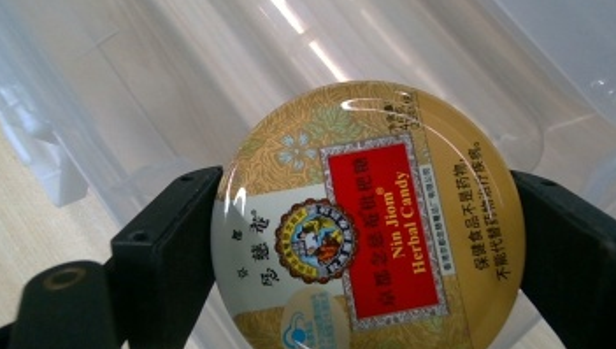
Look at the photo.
* **distance camera to the spot at 264,13:** 22.4 centimeters
* **camera range to the spot at 365,18:** 22.3 centimeters
* **the spot at 188,44 camera depth:** 22.2 centimeters
* **est. distance the spot at 264,13 to the spot at 188,44:** 4.8 centimeters
* **depth at the spot at 322,227:** 8.0 centimeters
* **closest to lens, the spot at 48,218 or the spot at 315,316:** The spot at 315,316
* **camera-to-spot at 230,258 distance:** 8.2 centimeters
